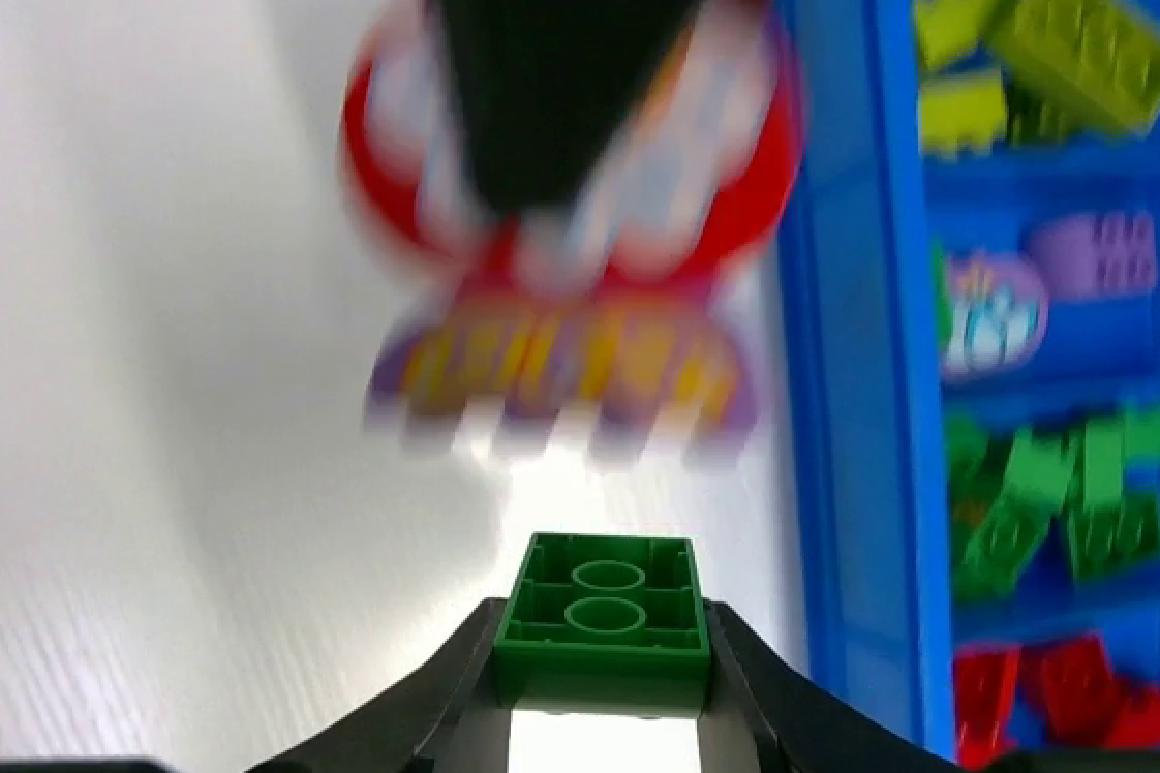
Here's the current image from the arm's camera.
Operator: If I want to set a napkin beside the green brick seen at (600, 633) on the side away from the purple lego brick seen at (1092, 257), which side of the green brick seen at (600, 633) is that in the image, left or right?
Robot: Left
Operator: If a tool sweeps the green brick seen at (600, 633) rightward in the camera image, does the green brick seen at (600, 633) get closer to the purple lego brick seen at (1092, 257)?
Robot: Yes
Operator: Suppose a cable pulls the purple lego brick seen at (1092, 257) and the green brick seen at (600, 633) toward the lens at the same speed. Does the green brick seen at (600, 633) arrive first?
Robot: Yes
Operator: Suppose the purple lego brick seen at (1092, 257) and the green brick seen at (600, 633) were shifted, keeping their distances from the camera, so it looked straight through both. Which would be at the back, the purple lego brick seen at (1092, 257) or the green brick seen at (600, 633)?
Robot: The purple lego brick
